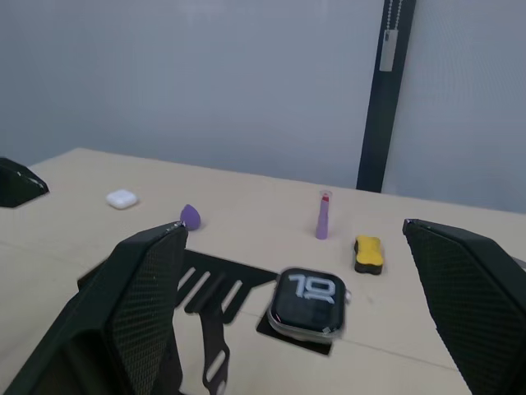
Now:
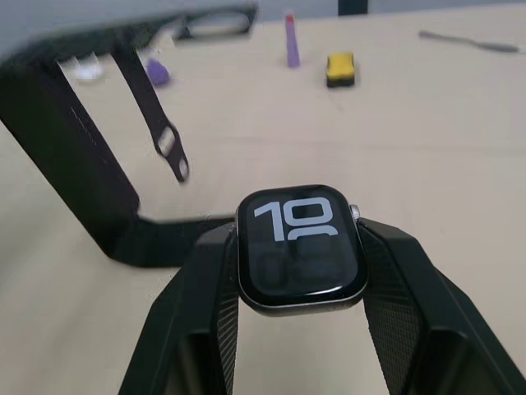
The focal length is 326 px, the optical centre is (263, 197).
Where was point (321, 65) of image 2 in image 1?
[348, 242]
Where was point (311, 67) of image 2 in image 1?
[337, 241]
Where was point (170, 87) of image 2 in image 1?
[198, 233]
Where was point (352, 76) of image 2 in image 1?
[380, 266]
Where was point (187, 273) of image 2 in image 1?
on the gripper
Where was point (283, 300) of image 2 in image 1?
on the gripper
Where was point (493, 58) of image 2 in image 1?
hidden
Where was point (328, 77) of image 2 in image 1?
[357, 262]
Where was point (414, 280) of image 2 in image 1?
on the gripper
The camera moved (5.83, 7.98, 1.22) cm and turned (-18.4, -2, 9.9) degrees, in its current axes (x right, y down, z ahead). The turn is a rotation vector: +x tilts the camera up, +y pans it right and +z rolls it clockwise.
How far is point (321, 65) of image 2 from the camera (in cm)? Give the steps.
Match in image 1: (348, 242)
Lens distortion: small
With the camera's turn undone = (348, 242) rotated by (18.4, 2, -9.9) degrees = (359, 120)
Disparity in y = 120 - 65 = 55 px
Pixels from centre = 120 - 197 = -77 px
Depth = (focal length * move down - pixels from centre * move ahead) / disparity = (326 * 7.98 - (-77) * 1.22) / 55 = (2601.48 - (-93.94)) / 55 = 2695.42 / 55 = 49.0 cm
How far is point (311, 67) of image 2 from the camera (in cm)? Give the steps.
Match in image 1: (337, 241)
Lens distortion: small
With the camera's turn undone = (337, 241) rotated by (18.4, 2, -9.9) degrees = (348, 121)
Disparity in y = 121 - 67 = 54 px
Pixels from centre = 121 - 197 = -76 px
Depth = (focal length * move down - pixels from centre * move ahead) / disparity = (326 * 7.98 - (-76) * 1.22) / 54 = (2601.48 - (-92.72)) / 54 = 2694.2 / 54 = 49.9 cm
